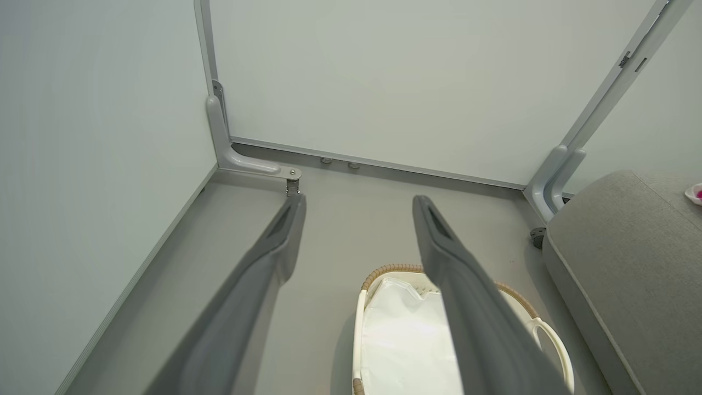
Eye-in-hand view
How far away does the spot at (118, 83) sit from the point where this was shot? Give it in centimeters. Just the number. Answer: 33.0
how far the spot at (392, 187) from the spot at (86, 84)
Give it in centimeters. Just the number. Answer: 71.1
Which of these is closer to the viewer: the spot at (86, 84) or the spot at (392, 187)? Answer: spot at (86, 84)
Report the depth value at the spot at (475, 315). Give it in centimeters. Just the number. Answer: 6.2
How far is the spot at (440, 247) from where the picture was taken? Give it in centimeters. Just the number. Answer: 8.0
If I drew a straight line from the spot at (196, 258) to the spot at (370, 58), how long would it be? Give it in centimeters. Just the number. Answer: 59.1
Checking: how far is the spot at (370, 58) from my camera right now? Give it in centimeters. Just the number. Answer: 62.5
